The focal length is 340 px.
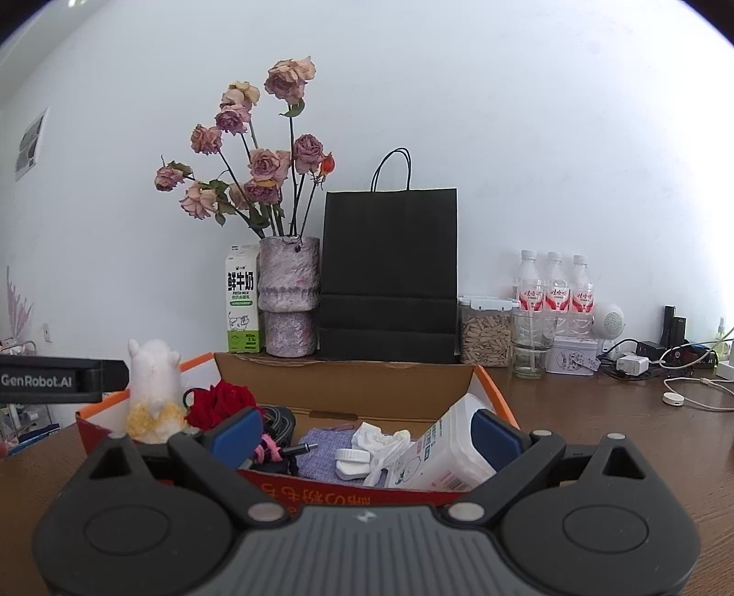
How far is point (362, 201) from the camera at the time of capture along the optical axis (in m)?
0.615

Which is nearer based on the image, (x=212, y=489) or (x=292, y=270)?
(x=212, y=489)

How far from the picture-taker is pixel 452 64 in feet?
2.000

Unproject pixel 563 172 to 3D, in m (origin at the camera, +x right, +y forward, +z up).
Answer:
(0.437, 0.611, 0.354)

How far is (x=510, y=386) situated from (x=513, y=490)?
0.487 metres

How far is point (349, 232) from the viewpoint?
2.045ft

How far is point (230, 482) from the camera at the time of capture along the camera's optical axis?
6.4 cm

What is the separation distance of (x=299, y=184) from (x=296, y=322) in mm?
274

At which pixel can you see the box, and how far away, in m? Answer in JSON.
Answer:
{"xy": [498, 399], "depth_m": 0.263}

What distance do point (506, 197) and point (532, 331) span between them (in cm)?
30.3

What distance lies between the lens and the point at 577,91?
558mm

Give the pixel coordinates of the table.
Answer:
(658, 442)

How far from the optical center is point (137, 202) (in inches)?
32.31

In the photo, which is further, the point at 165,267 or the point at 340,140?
the point at 165,267

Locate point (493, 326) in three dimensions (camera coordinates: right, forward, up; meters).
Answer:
(0.229, 0.594, 0.008)

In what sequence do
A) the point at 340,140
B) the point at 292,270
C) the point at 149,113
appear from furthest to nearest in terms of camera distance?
the point at 149,113
the point at 340,140
the point at 292,270

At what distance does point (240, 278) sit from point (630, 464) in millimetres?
722

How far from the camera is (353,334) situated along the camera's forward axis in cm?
64.0

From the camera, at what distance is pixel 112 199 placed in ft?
2.755
